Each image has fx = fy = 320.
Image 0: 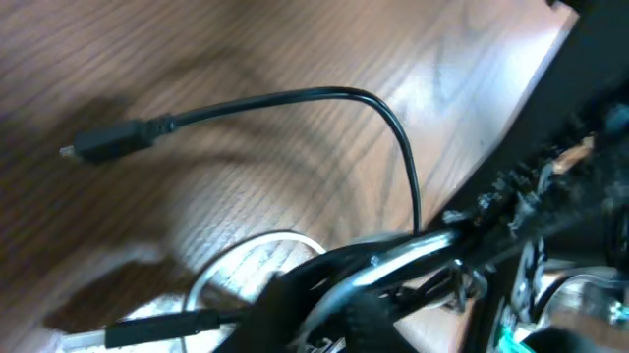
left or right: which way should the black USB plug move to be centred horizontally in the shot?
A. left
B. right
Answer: B
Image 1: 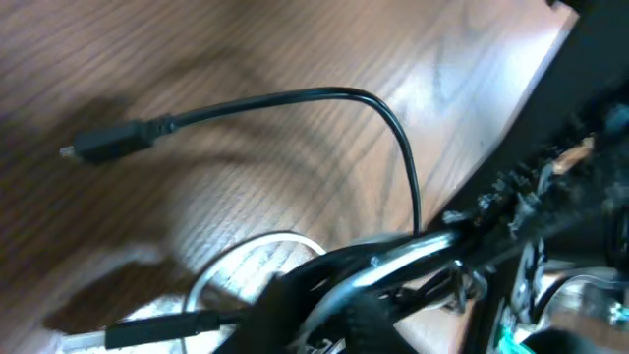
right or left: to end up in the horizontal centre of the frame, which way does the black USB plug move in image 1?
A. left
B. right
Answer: B
